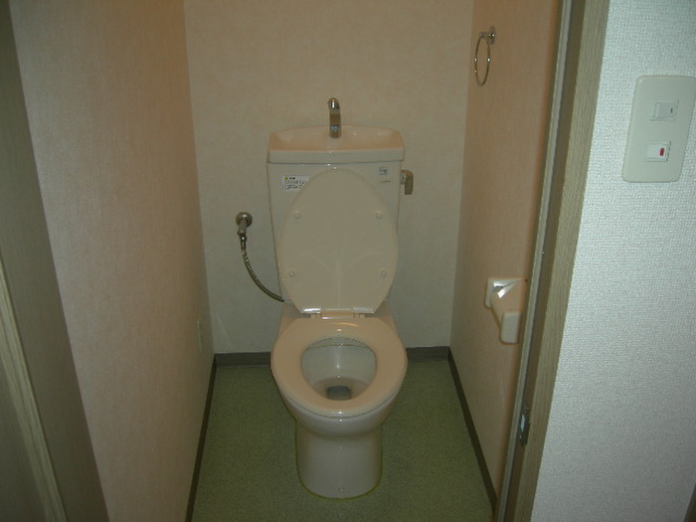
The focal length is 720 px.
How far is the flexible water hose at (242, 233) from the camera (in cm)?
235.7
